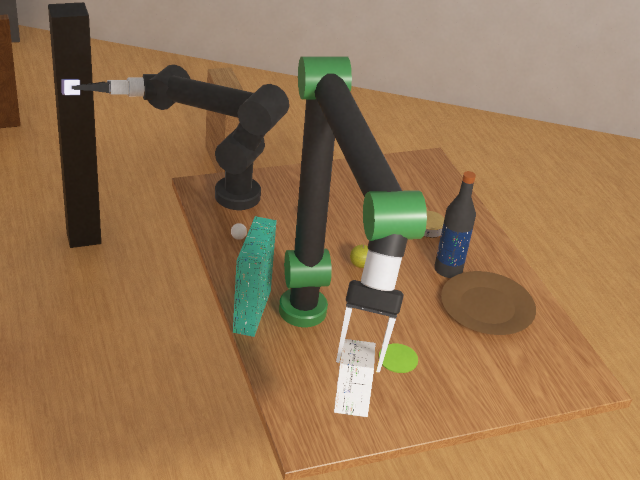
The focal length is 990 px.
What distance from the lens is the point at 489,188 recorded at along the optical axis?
181.43 inches

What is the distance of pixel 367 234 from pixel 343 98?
1.034 ft

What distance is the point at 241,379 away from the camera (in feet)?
11.529

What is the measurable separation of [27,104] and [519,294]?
10.103 feet

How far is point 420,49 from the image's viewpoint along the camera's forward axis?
504.4 centimetres

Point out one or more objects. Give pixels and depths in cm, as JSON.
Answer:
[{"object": "coaster", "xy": [399, 358], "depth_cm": 233.0}]

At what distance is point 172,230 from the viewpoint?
4.144 m

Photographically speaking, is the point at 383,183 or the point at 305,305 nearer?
the point at 383,183

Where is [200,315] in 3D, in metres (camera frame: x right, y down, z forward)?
(-0.452, 0.285, 3.754)

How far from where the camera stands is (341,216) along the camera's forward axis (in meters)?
2.756

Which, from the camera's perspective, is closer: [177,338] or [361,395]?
[361,395]

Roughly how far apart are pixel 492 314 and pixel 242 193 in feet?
2.487

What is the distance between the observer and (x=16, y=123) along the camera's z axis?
463.3cm

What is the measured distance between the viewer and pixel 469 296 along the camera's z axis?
253.1 centimetres

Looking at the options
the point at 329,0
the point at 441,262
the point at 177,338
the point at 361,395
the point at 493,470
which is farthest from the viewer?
the point at 329,0

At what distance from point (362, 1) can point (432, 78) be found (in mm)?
541

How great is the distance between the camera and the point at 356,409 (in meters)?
1.793

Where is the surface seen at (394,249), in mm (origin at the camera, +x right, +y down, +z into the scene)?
(135, 17, 1804)
